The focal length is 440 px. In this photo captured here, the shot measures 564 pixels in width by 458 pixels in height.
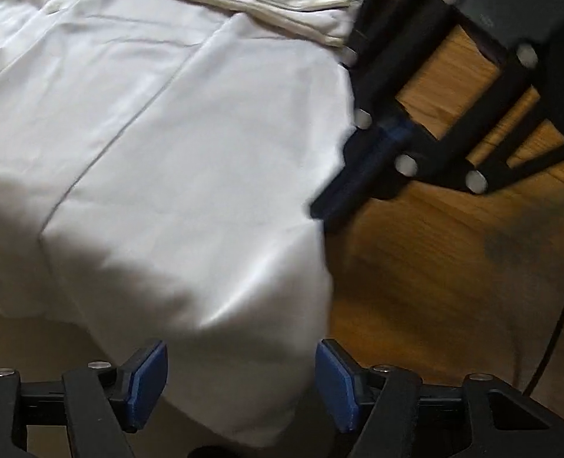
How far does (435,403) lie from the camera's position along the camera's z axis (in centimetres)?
8.6

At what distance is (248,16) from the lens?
0.285 meters

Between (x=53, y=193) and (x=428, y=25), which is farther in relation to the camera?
(x=53, y=193)

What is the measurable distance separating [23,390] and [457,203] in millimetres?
223

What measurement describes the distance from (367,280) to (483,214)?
0.296 ft

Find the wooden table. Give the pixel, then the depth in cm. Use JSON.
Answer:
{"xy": [455, 255], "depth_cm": 21.4}

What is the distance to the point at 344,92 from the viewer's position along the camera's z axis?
25.9 cm

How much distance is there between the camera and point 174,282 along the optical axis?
6.96 inches

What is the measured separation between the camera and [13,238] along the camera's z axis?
184mm

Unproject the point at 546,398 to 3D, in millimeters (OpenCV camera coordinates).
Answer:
(136, 84, 182)

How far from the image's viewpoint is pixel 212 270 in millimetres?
181

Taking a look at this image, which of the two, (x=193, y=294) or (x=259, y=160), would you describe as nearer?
(x=193, y=294)

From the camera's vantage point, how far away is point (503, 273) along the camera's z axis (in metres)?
0.214

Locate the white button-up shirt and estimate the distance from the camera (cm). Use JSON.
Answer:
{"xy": [108, 113], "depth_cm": 21.8}

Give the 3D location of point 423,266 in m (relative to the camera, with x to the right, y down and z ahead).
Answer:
(0.069, 0.018, 0.206)

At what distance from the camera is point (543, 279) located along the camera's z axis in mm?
218

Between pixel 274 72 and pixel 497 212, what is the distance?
15.8 centimetres

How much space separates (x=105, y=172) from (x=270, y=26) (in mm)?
163

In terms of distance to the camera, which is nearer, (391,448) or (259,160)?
(391,448)
